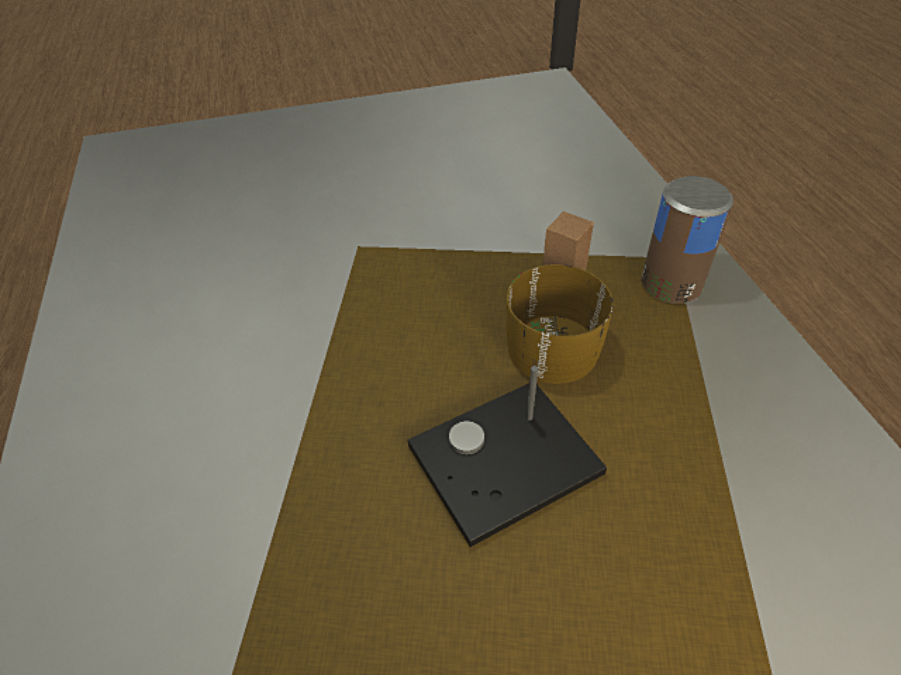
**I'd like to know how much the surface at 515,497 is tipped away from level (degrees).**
0

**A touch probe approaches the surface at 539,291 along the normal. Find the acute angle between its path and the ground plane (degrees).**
2

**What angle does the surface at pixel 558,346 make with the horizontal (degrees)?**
89

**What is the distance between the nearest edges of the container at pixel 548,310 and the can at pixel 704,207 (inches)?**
3

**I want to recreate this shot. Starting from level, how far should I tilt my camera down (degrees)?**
47

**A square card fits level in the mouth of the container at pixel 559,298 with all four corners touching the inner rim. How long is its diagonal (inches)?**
4

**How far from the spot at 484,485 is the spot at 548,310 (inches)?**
9

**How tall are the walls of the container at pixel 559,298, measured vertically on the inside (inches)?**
3

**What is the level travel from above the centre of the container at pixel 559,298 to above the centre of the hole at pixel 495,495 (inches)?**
7

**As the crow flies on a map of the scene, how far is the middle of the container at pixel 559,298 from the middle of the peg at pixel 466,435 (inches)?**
6

